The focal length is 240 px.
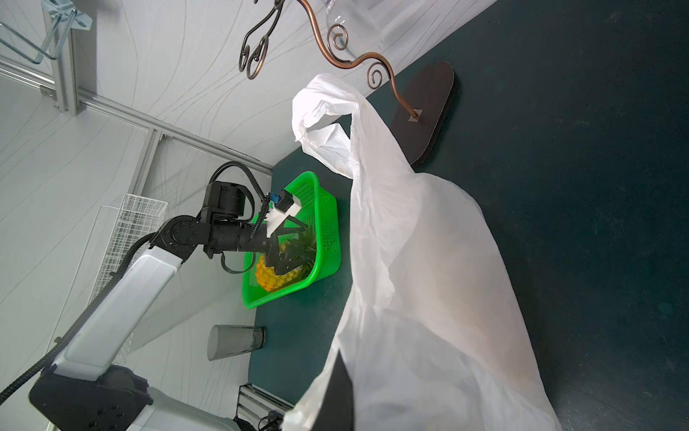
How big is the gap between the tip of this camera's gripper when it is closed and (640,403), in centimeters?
33.6

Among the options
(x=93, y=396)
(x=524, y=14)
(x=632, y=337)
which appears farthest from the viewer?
(x=524, y=14)

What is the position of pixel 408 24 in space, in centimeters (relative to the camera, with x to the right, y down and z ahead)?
(12.1, -37.2, 51.9)

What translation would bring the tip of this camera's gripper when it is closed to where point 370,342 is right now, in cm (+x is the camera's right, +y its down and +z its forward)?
(0.6, -0.6, -0.7)

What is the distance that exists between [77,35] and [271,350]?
0.84m

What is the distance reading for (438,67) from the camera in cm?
49.7

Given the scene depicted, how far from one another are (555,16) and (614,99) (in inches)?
6.73

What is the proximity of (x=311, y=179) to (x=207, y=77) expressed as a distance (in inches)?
14.51

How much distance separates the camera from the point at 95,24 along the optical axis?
1.661 ft

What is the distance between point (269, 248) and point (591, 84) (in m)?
0.58

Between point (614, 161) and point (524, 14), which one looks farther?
point (524, 14)

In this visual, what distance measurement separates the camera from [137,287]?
0.38 metres

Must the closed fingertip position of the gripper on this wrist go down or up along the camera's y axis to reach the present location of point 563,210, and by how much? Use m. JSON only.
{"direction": "up", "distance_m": 0.051}

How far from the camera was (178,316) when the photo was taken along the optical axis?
2.368 feet

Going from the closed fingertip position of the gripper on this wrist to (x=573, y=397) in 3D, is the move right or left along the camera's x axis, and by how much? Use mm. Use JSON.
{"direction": "right", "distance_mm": 243}

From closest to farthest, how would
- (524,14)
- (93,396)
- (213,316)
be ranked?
1. (93,396)
2. (524,14)
3. (213,316)

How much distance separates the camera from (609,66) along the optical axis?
0.32 m

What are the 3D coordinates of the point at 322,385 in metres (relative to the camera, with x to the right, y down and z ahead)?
(-0.014, 0.074, 0.110)

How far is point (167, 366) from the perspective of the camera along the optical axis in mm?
681

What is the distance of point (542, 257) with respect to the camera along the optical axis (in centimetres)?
31.5

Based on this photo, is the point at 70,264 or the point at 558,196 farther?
the point at 70,264

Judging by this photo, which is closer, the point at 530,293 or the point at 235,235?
the point at 530,293

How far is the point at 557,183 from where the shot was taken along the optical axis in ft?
1.06

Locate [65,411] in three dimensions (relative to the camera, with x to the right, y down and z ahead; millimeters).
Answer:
(-366, 238, 309)

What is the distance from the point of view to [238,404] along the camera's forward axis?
74.8 centimetres

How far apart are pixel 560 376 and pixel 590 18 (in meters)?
0.45

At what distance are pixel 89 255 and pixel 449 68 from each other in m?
0.94
